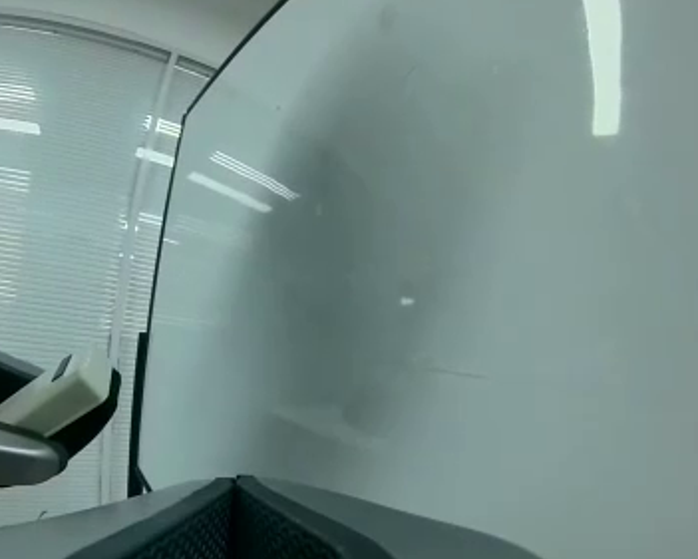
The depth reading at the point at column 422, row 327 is 199 mm.
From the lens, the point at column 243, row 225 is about 359 mm away.
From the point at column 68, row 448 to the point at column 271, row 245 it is 260 mm.
